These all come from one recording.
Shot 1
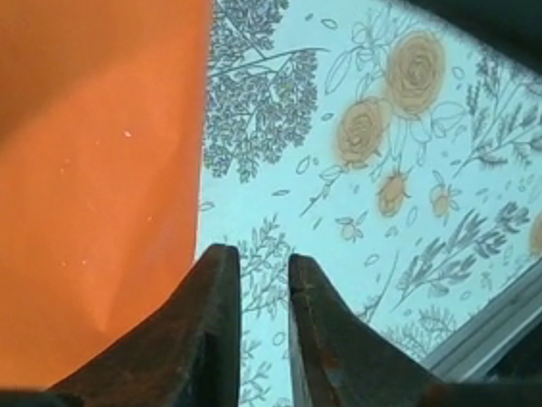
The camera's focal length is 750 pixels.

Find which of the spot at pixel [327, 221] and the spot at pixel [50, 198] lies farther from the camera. spot at pixel [327, 221]
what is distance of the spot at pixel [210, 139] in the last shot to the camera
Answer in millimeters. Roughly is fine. 273
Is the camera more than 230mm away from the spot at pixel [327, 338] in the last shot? No.
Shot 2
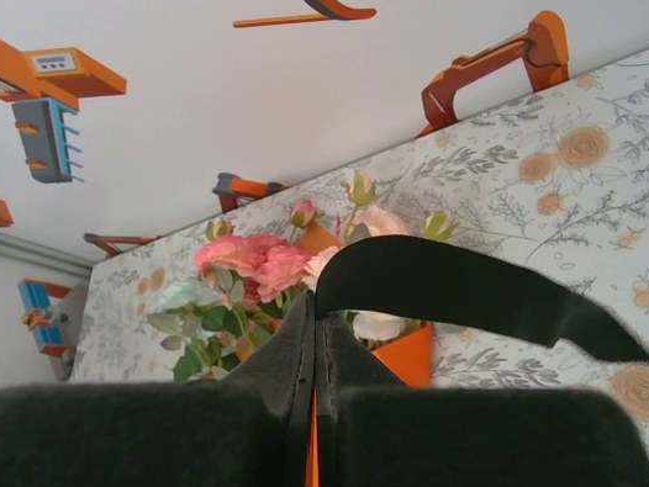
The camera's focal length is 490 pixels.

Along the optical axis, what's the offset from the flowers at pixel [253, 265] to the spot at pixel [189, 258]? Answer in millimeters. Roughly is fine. 222
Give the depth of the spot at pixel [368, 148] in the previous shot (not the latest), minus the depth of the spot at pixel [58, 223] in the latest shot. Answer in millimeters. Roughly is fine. -473
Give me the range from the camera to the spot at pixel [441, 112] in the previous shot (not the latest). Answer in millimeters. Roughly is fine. 356
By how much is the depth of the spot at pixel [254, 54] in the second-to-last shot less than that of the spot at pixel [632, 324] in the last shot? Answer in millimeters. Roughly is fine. 73
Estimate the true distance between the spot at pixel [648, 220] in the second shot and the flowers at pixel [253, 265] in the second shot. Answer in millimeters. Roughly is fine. 351
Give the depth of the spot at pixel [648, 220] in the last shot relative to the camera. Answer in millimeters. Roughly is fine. 365
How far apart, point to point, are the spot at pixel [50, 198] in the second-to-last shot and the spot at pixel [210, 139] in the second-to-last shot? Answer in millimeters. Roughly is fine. 80
